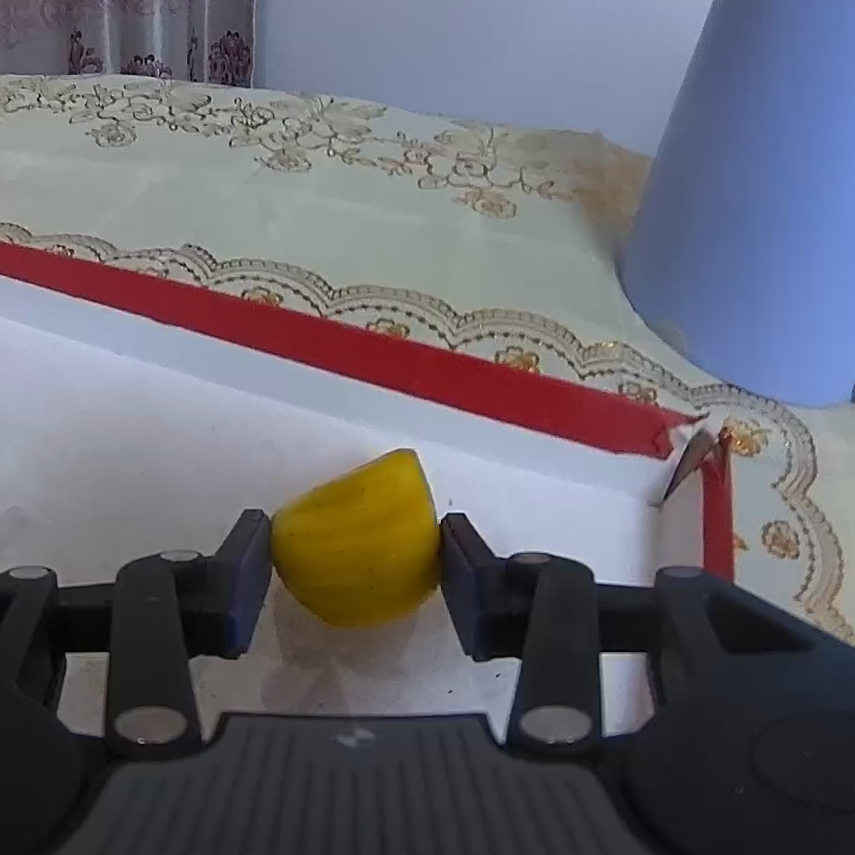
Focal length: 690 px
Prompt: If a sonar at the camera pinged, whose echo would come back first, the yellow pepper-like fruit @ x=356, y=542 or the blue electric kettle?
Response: the yellow pepper-like fruit

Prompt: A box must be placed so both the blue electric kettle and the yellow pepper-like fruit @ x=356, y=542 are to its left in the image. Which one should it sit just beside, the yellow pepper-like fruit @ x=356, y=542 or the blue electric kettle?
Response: the blue electric kettle

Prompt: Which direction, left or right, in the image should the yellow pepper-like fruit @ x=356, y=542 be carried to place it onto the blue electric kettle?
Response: right

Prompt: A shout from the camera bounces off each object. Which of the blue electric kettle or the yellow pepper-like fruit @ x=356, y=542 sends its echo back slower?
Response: the blue electric kettle

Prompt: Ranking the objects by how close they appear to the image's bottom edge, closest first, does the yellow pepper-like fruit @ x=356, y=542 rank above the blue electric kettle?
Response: yes

